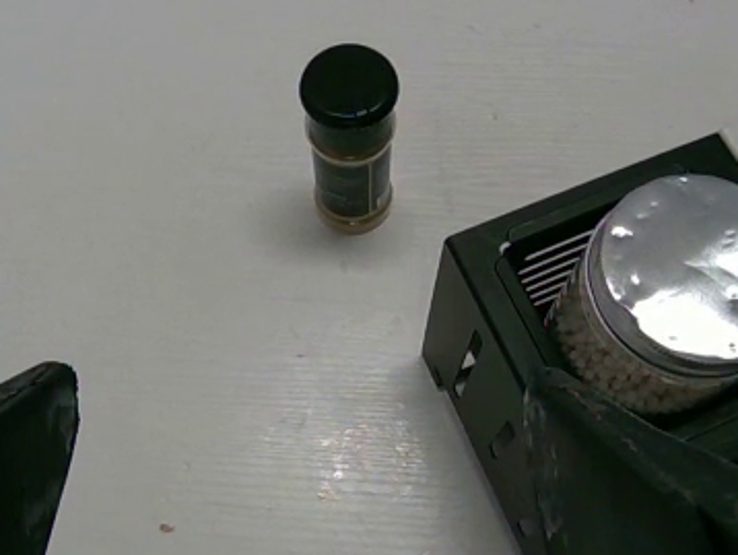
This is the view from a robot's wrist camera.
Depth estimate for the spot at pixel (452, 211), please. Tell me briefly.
The spot at pixel (452, 211) sits 42.7cm from the camera.
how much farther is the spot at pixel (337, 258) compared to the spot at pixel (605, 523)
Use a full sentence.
From the camera, the spot at pixel (337, 258) is more distant than the spot at pixel (605, 523) by 31.0cm.
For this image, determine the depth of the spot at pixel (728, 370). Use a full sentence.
The picture puts the spot at pixel (728, 370) at a depth of 22.0cm.
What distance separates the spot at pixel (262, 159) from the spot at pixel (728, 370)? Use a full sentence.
From the spot at pixel (262, 159) to the spot at pixel (728, 370) it is 28.2cm.
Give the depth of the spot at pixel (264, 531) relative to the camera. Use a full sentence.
The distance between the lens and the spot at pixel (264, 531) is 36.4cm.
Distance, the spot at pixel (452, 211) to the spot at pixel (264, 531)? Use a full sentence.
The distance separating the spot at pixel (452, 211) and the spot at pixel (264, 531) is roughly 18.6cm.
